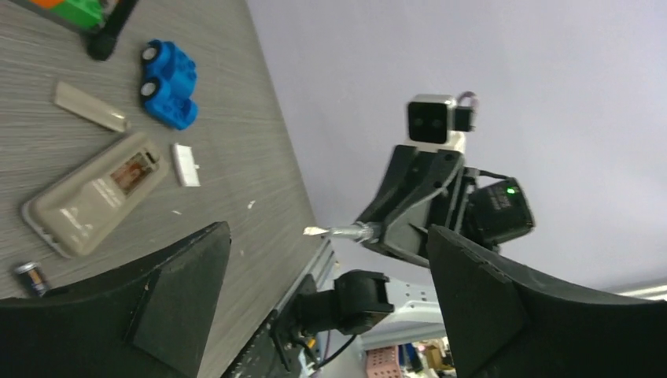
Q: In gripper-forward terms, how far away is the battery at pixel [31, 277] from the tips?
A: 1.0 cm
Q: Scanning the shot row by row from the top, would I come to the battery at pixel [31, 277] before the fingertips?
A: No
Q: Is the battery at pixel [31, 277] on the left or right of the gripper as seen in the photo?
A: Left
